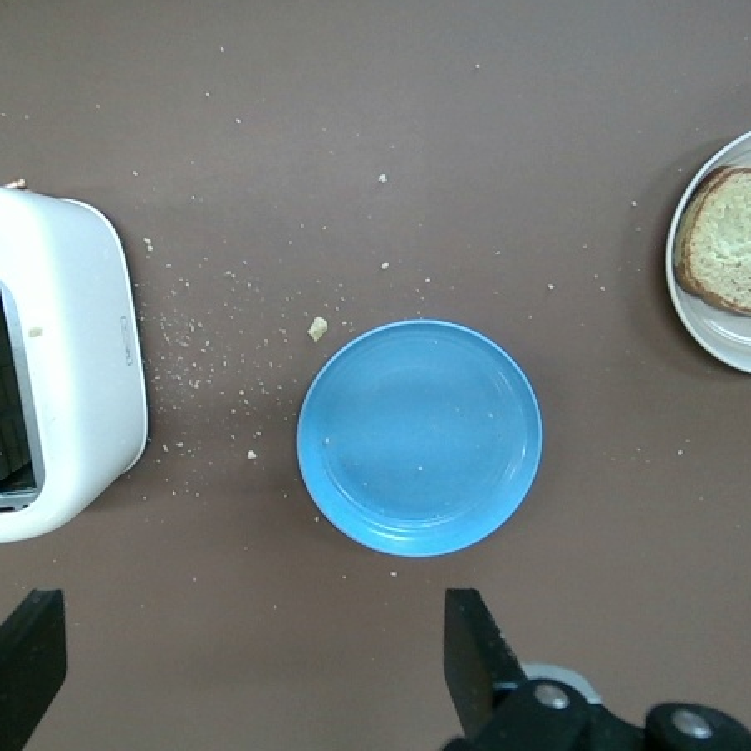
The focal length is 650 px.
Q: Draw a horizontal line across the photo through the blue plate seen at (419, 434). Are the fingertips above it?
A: no
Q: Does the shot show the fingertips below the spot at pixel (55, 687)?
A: no
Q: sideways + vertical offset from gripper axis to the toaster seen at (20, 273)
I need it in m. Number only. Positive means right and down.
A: (-0.152, -0.094)
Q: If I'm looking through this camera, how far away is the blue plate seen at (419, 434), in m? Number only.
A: 0.542
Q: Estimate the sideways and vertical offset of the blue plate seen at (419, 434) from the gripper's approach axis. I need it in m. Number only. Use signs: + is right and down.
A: (0.112, 0.034)
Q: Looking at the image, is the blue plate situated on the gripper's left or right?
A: right
